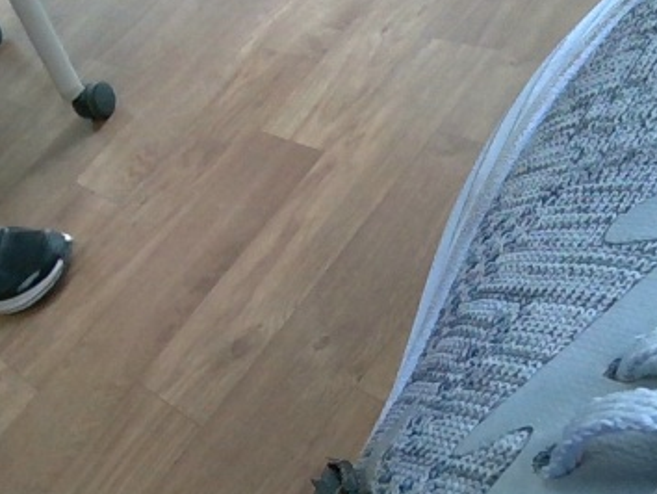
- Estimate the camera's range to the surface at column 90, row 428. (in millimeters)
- 745mm
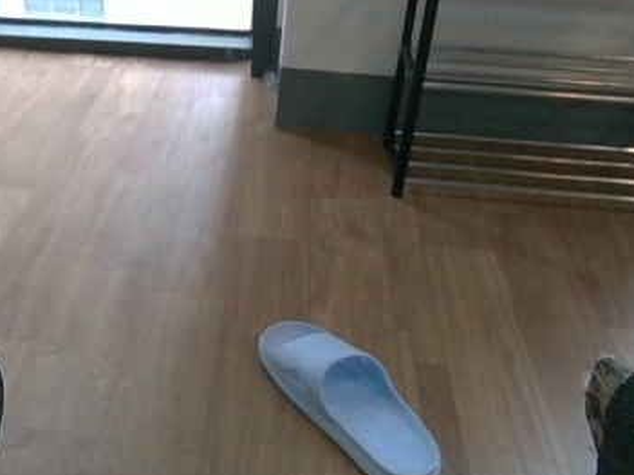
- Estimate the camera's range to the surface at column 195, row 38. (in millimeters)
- 1630mm
